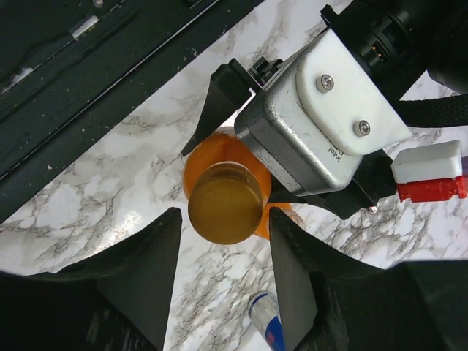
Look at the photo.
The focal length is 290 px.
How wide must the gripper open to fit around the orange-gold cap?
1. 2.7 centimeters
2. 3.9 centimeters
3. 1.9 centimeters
2. 3.9 centimeters
